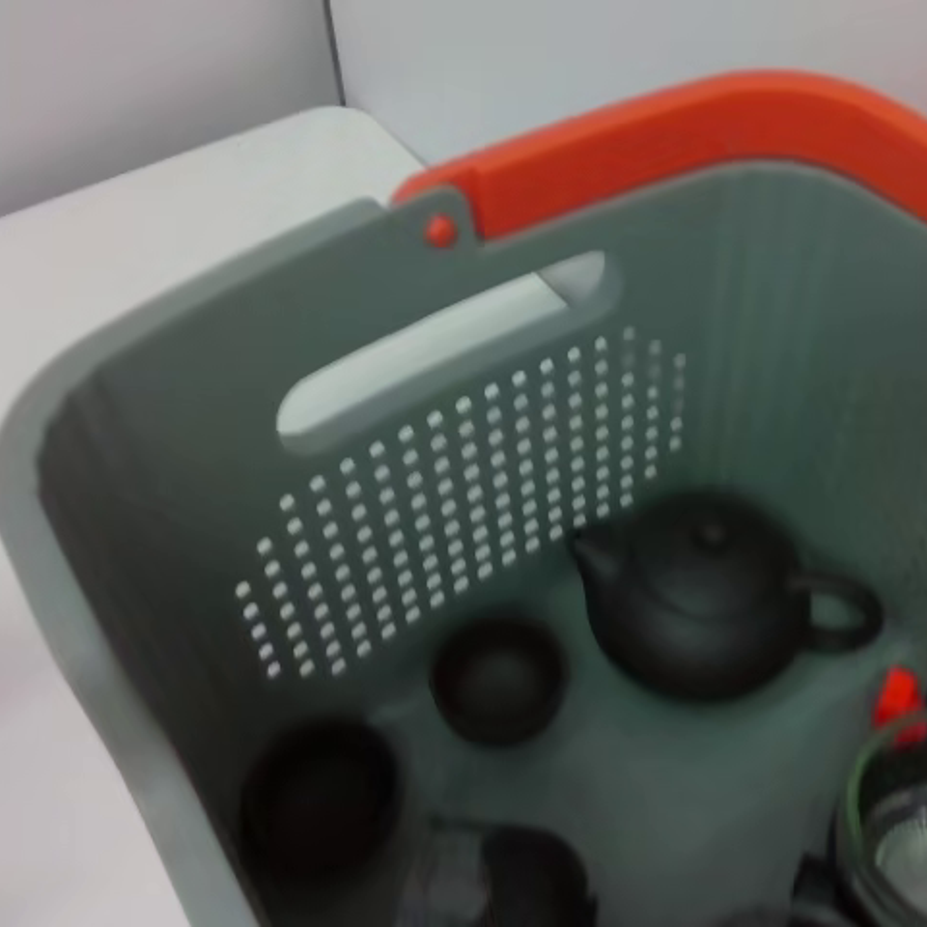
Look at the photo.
**Moving a pointer leftward across the image, is the black teapot reached after the dark teacup?**
No

**If the black teapot is to end up where the dark teacup is now, must it go right or left in the camera view?**
Left

